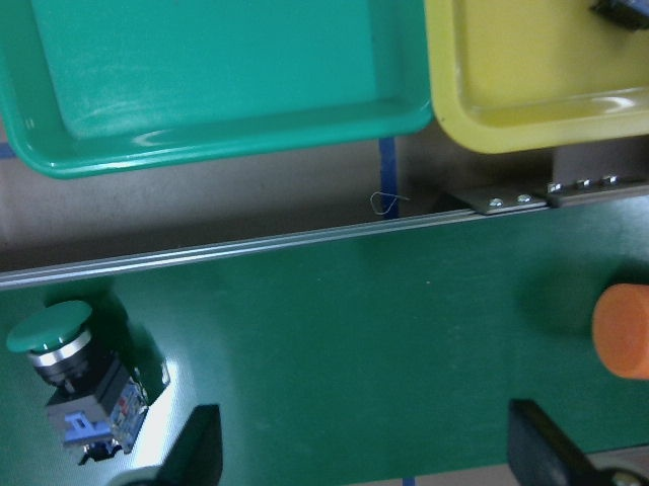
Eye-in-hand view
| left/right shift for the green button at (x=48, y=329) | Left by 15cm. |
